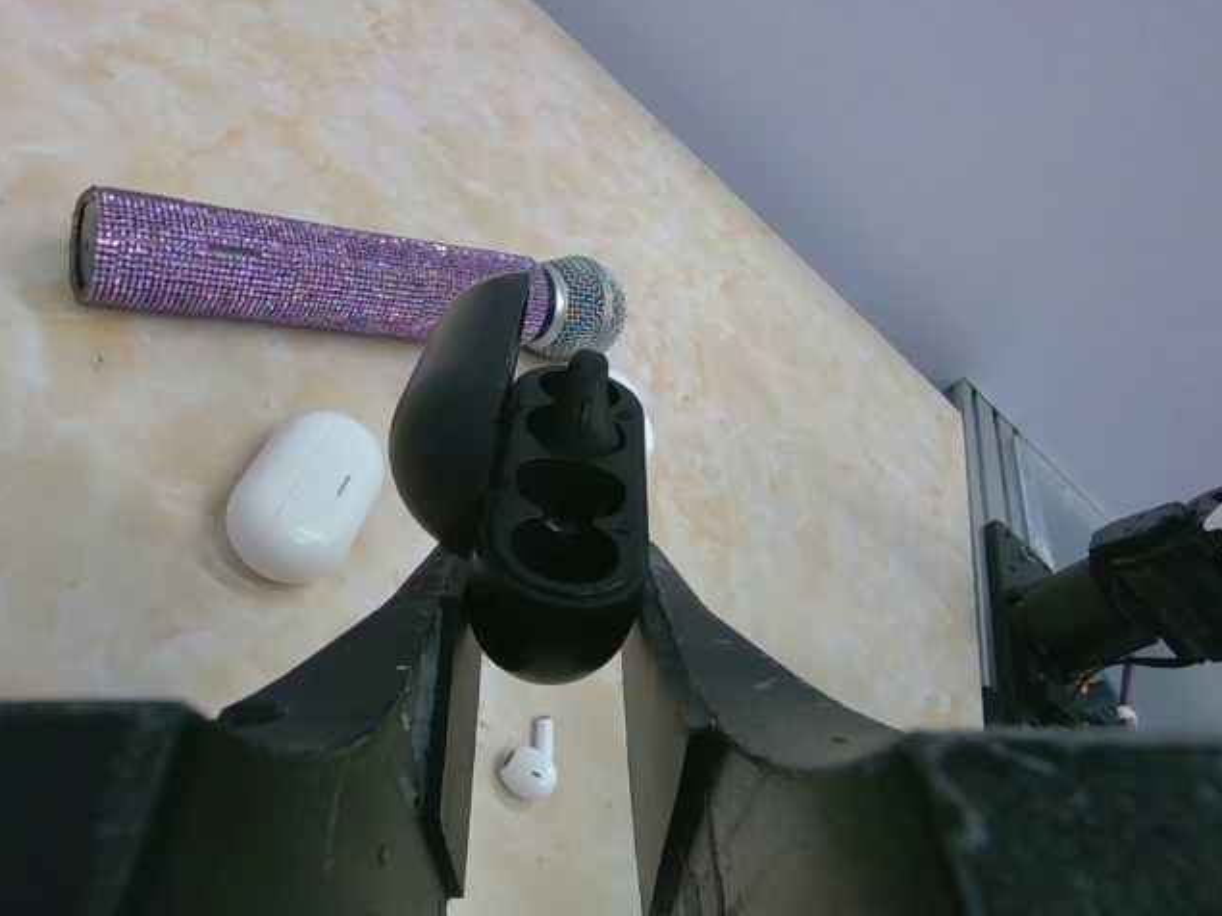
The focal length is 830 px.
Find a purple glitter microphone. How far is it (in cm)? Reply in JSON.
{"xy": [170, 256], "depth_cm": 26.7}
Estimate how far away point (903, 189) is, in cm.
72.5
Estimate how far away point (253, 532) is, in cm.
24.7
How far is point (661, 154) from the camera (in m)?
0.662
